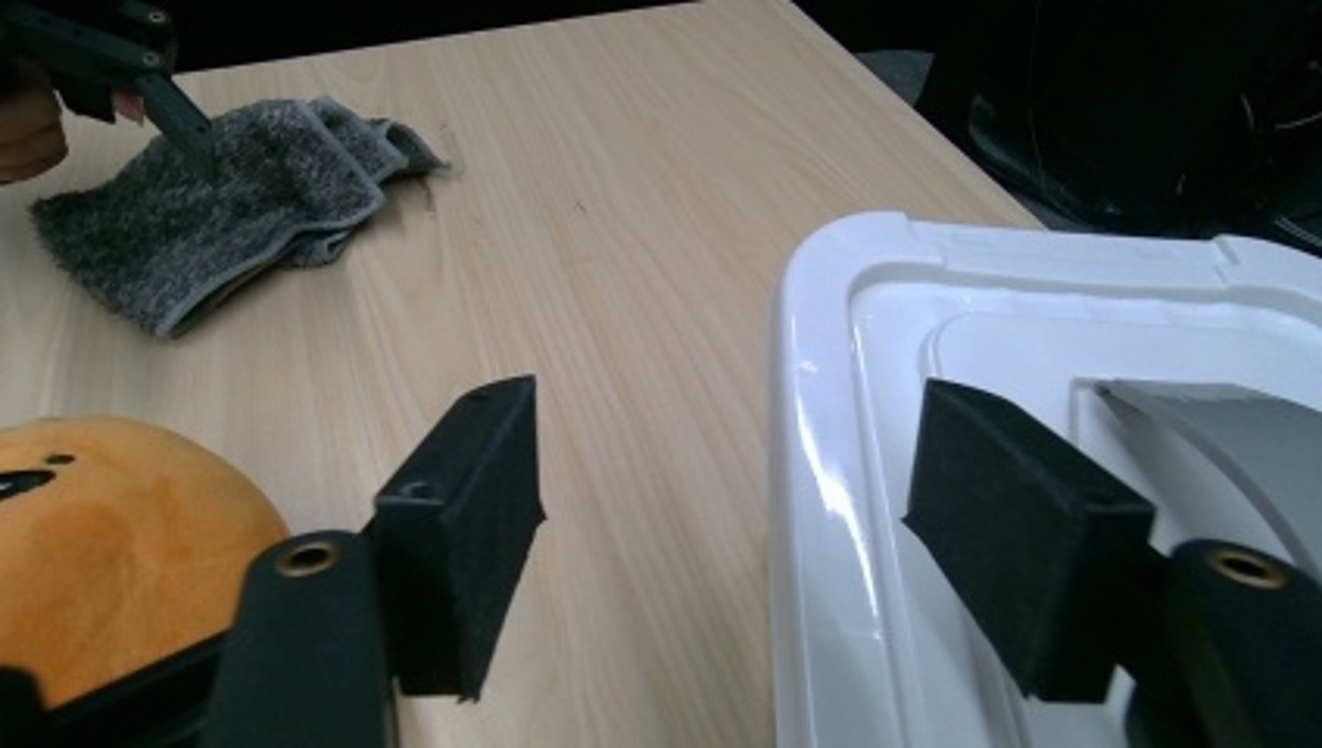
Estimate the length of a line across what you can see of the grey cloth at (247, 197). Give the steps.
True size ≈ 17.0 cm
Edge pixels: (79, 280), (399, 124)
Size in the image = √((399 − 79)² + (280 − 124)²) = 356 px
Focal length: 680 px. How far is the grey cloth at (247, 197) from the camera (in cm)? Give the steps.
Distance = focal length × true size ÷ size in the image = 680 × 17.0 ÷ 356 = 32.5 cm
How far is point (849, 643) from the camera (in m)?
0.121
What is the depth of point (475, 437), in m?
0.081
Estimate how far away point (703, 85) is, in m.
0.487
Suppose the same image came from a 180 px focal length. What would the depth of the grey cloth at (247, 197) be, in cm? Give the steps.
Distance = focal length × true size ÷ size in the image = 180 × 17.0 ÷ 356 = 8.6 cm
